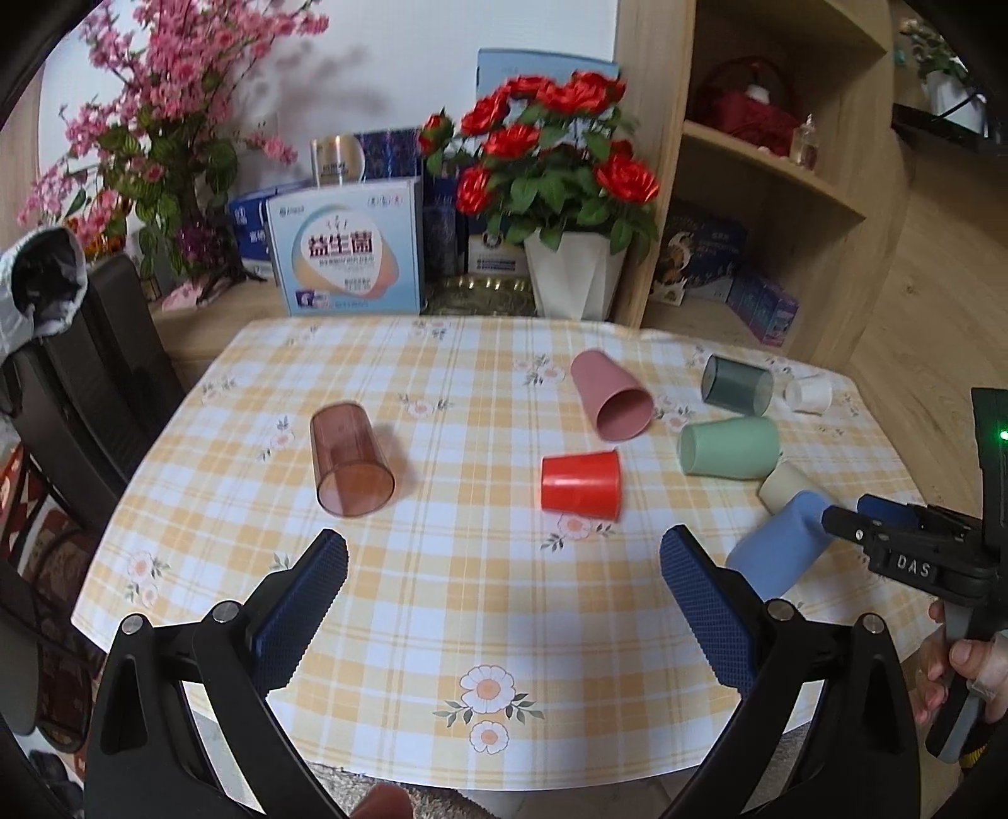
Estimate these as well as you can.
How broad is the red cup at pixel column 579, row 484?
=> Approx. 0.068 meters.
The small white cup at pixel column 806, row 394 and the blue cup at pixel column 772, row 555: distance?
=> Approx. 0.366 meters.
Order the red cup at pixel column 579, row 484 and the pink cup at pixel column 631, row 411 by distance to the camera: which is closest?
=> The red cup.
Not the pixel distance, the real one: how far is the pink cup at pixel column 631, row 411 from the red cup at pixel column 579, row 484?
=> Approx. 0.160 meters.
